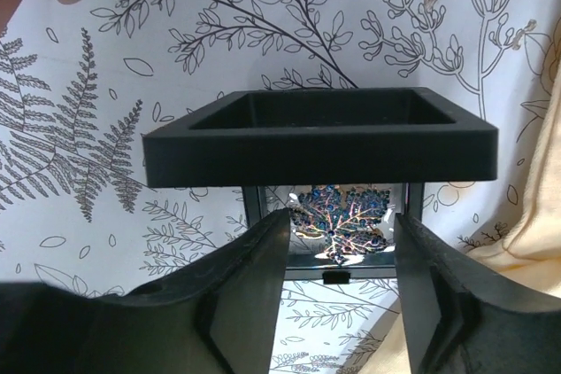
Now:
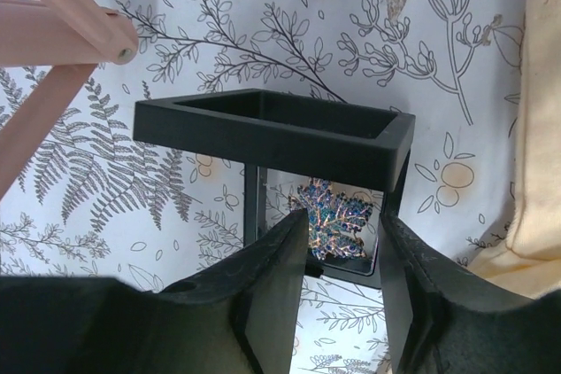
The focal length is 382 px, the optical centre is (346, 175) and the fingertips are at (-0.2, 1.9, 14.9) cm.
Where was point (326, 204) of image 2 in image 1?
[336, 205]
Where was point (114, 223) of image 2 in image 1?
[15, 212]
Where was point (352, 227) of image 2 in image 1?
[370, 220]
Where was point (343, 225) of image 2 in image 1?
[360, 221]
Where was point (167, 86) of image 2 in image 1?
[121, 40]
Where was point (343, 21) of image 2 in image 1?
out of view
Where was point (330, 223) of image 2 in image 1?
[345, 224]
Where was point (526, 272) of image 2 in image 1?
[522, 272]
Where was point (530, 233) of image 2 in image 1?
[532, 236]
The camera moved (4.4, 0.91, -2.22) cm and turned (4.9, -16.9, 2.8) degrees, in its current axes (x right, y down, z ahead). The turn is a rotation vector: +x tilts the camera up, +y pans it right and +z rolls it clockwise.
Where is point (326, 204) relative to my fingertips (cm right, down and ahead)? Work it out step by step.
Match in image 1: (336, 205)
Lens distortion: small
Without the rotation = (336, 205) rotated by (-4.9, 16.9, -2.8) degrees = (454, 238)
Disparity in x = 454 - 326 = 128 px
Pixels from centre = 454 - 346 = 108 px
Depth = (focal length × move right - pixels from centre × move ahead) / disparity = (382 × 4.4 - 108 × (-2.22)) / 128 = (1680.8 - (-239.76)) / 128 = 1920.56 / 128 = 15.0 cm
Right of the camera = (x - centre x) × depth / focal length = (326 - 346) × 15.0 / 382 = -0.8 cm
Down from the camera = (y - centre y) × depth / focal length = (204 - 175) × 15.0 / 382 = 1.1 cm
From the fingertips = (right, down, depth) - fingertips = (-0.8, 1.1, 15.0) - (-0.2, 1.9, 14.9) = (-0.6, -0.8, 0.1) cm
Between the fingers? maybe
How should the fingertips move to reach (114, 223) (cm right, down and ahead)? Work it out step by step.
Match in image 1: (15, 212)
Lens distortion: small
Without the rotation = (15, 212) rotated by (-4.9, 16.9, -2.8) degrees = (176, 247)
Disparity in x = 176 - 114 = 62 px
Pixels from centre = 176 - 346 = -170 px
Depth = (focal length × move right - pixels from centre × move ahead) / disparity = (382 × 4.4 - (-170) × (-2.22)) / 62 = (1680.8 - 377.4) / 62 = 1303.4 / 62 = 21.0 cm
Right of the camera ≈ -12.9 cm
Down from the camera ≈ 2.7 cm
From the fingertips = (right, down, depth) - fingertips = (-12.9, 2.7, 21.0) - (-0.2, 1.9, 14.9) = (-12.7, 0.8, 6.1) cm
Between the fingers? no
